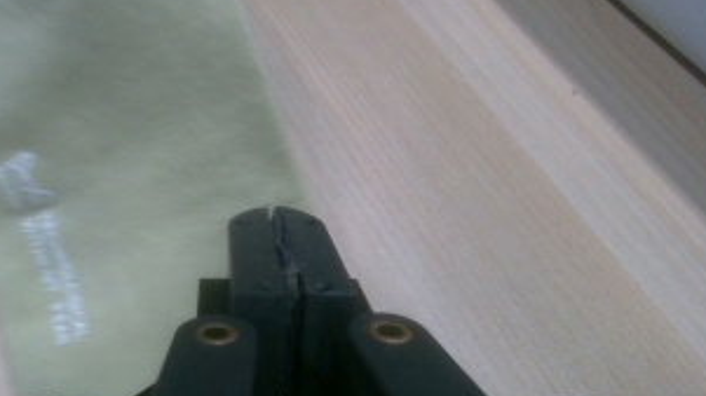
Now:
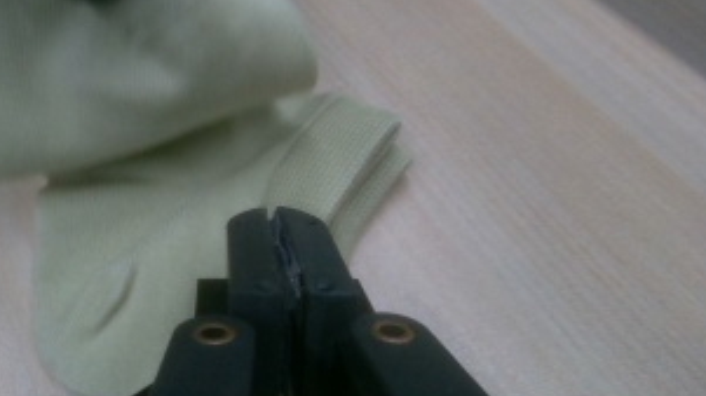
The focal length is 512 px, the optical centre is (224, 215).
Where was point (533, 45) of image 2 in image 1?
[605, 239]
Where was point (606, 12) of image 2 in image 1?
[685, 209]
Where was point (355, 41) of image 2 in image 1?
[404, 201]
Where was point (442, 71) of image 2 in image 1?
[502, 257]
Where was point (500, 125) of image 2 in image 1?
[567, 340]
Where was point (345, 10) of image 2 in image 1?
[395, 158]
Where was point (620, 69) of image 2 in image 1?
[702, 285]
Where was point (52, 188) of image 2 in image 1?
moved
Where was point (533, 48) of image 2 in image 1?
[604, 242]
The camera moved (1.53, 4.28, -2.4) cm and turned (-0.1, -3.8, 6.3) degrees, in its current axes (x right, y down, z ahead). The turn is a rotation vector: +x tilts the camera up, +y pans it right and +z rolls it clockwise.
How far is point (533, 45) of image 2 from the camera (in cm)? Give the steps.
In image 1: (605, 239)
Lens distortion: small
With the camera's turn undone = (605, 239) rotated by (0.1, 3.8, -6.3) degrees = (661, 193)
Shift in y = 193 - 45 = 148 px
Pixels from centre = 193 - 215 = -22 px
Depth = (focal length · move down - pixels from centre · move ahead) / shift = (512 · 4.28 - (-22) · (-2.4)) / 148 = (2191.36 - 52.8) / 148 = 2138.56 / 148 = 14.4 cm
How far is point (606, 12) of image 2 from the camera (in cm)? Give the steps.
In image 1: (685, 209)
Lens distortion: small
With the camera's turn undone = (685, 209) rotated by (0.1, 3.8, -6.3) degrees = (747, 152)
Shift in x = 747 - 606 = 141 px
Pixels from centre = 747 - 224 = 523 px
Depth = (focal length · move right - pixels from centre · move ahead) / shift = (512 · 1.53 - 523 · (-2.4)) / 141 = (783.36 - (-1255.2)) / 141 = 2038.56 / 141 = 14.5 cm
